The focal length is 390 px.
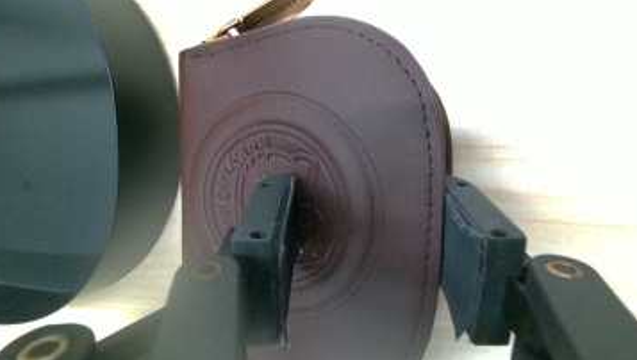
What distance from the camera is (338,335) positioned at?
0.11m

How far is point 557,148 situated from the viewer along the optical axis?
11.1 cm

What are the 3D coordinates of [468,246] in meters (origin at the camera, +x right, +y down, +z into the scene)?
(0.028, 0.013, 0.072)

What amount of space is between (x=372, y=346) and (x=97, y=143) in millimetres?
133

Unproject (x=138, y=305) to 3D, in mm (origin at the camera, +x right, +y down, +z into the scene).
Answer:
(-77, 54, 167)

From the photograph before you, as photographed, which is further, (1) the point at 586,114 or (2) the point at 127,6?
(2) the point at 127,6

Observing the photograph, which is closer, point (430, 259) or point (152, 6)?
point (430, 259)

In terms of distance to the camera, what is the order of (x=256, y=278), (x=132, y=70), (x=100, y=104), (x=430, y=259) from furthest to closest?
(x=100, y=104), (x=132, y=70), (x=430, y=259), (x=256, y=278)

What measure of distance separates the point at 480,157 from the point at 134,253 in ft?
0.43

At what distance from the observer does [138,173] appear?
0.13m

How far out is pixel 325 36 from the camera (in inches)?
3.99

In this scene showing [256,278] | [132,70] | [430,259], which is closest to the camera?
[256,278]

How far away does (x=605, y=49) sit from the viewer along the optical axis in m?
0.10

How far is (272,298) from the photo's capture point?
73 millimetres

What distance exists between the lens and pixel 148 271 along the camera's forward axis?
16.3cm

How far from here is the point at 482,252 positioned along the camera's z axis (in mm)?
68

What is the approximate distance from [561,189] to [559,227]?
0.01 metres

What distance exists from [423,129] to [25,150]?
174 mm

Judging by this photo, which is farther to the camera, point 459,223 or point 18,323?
point 18,323

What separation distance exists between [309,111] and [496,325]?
6.7 cm

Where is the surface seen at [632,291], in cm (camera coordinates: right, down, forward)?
(9.1, 3.2, 10.9)

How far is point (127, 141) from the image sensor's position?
0.418 ft

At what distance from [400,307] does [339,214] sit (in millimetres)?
30
